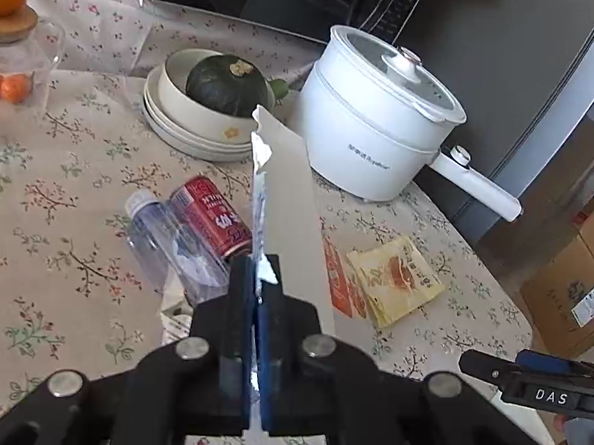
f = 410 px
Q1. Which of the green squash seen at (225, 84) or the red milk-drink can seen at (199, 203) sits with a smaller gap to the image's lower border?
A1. The red milk-drink can.

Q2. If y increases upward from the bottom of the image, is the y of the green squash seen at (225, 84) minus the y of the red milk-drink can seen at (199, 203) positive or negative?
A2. Positive.

